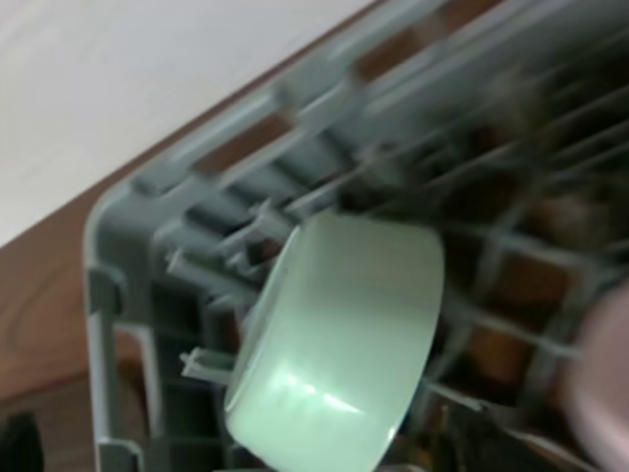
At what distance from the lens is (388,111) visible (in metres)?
0.281

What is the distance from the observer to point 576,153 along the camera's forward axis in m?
0.267

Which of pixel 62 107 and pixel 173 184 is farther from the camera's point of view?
pixel 62 107

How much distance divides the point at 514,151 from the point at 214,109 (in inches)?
9.02

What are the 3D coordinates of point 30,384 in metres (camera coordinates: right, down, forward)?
(-0.242, 0.127, 0.430)

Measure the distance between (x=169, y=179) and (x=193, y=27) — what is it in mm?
124

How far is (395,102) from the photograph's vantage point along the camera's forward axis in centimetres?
27.7

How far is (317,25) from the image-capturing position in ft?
1.255

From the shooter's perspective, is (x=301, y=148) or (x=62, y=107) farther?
(x=62, y=107)

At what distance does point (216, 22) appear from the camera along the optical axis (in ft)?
1.172

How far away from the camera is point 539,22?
0.256 meters

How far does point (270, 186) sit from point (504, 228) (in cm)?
12.8

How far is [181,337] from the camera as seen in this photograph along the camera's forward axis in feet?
1.045

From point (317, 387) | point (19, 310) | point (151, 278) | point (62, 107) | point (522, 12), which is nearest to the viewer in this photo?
point (317, 387)

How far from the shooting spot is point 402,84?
27.2cm

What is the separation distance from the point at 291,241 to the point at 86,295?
0.122 metres

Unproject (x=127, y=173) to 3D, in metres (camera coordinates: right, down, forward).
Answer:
(-0.161, -0.054, 0.452)
